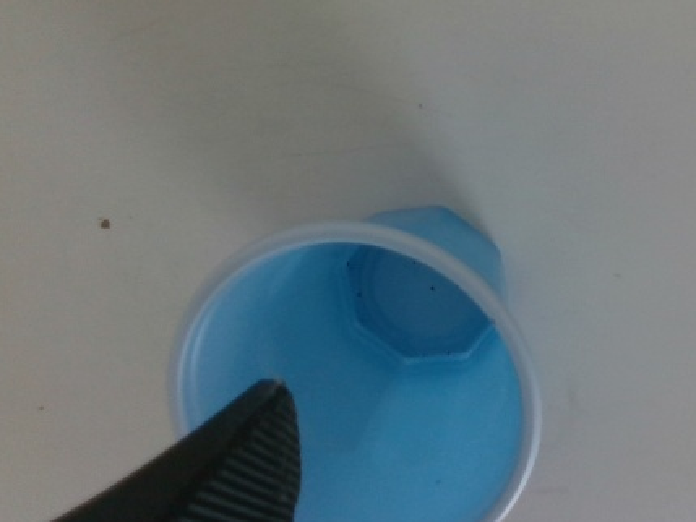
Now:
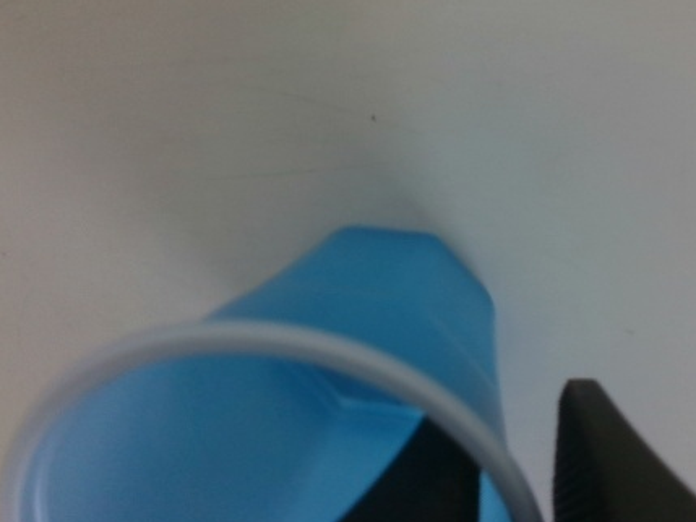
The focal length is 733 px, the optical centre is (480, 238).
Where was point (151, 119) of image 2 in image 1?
[252, 109]
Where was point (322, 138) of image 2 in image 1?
[380, 123]
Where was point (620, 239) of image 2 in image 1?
[609, 199]
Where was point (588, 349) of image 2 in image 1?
[585, 290]
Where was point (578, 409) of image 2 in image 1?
on the gripper
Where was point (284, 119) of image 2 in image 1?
[352, 108]
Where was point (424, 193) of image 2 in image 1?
[457, 165]
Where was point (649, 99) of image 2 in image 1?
[628, 89]
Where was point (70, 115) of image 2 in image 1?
[191, 107]
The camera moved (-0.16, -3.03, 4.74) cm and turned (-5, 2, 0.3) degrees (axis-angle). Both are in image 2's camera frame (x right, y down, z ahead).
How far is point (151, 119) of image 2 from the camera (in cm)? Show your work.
Match in image 1: (252, 109)
Lens distortion: small
Without the rotation = (252, 109) rotated by (5, -2, -0.3) degrees = (218, 41)
Shift in y = 41 - 119 = -78 px
Pixels from centre = 41 - 238 = -197 px
Depth = (focal length × move down - pixels from centre × move ahead) / shift = (733 × (-3.03) - (-197) × 4.74) / (-78) = (-2220.99 - (-933.78)) / (-78) = -1287.21 / (-78) = 16.5 cm
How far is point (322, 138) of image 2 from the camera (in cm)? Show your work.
Match in image 1: (380, 123)
Lens distortion: small
Without the rotation = (380, 123) rotated by (5, -2, -0.3) degrees = (351, 56)
Shift in y = 56 - 138 = -82 px
Pixels from centre = 56 - 238 = -182 px
Depth = (focal length × move down - pixels from centre × move ahead) / shift = (733 × (-3.03) - (-182) × 4.74) / (-82) = (-2220.99 - (-862.68)) / (-82) = -1358.31 / (-82) = 16.6 cm
